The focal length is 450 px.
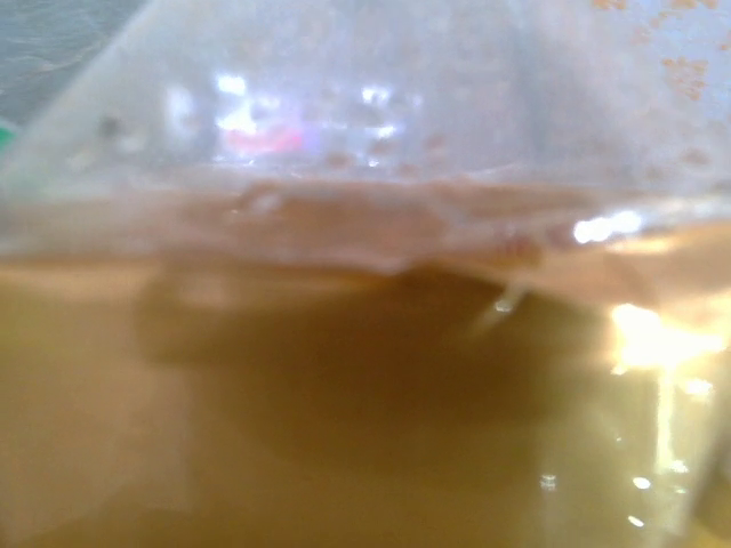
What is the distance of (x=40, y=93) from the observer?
0.28 metres

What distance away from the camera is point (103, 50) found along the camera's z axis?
30.3 centimetres

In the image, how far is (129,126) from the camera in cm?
40.1

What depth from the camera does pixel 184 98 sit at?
429mm

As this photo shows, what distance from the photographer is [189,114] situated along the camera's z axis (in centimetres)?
42.3

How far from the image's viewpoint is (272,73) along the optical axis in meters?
0.47
